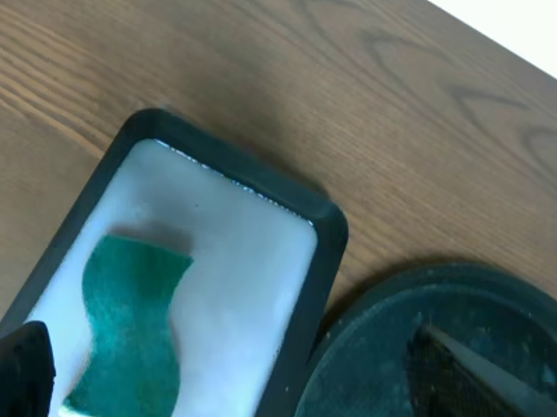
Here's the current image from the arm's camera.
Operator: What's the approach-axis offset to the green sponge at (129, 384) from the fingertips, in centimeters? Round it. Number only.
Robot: 13
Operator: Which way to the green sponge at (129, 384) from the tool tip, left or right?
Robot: left
